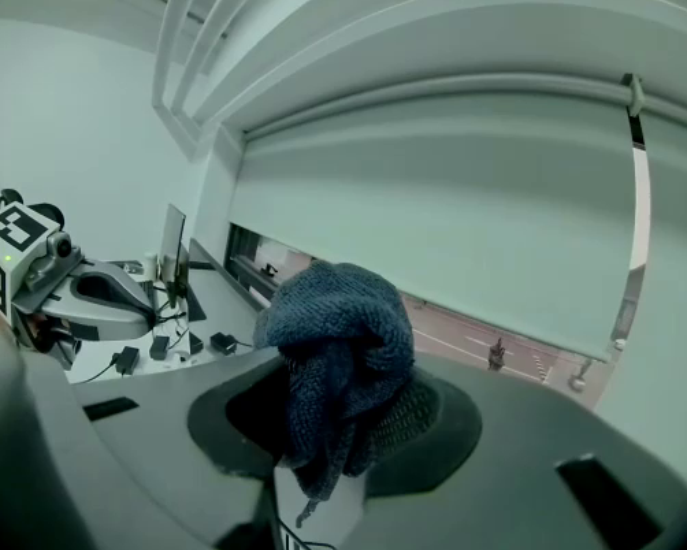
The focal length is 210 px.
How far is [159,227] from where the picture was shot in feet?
4.948

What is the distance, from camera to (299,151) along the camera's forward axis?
807mm

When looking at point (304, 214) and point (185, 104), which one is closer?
point (304, 214)

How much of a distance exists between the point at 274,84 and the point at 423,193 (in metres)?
0.733

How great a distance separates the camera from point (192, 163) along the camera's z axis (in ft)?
4.676

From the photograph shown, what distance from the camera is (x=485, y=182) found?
15.69 inches

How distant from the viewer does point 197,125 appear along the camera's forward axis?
1.417 m

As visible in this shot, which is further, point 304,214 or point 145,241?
point 145,241

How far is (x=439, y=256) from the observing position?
1.558 ft

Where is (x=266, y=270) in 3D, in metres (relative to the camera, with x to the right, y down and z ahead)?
(-0.441, -0.021, 1.143)

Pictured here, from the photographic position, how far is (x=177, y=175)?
1.475 m

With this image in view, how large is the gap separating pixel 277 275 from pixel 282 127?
79.5cm

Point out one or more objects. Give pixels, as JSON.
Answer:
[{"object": "bunched dark-blue knitted cloth", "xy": [342, 350]}]

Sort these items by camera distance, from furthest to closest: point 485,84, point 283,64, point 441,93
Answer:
point 283,64
point 441,93
point 485,84

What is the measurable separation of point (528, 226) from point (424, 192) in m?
0.261

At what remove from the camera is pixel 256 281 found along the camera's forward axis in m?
1.127

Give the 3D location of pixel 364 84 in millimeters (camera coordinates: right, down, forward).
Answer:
(77, -639, 524)

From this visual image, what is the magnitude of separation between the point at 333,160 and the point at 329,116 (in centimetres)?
22.8
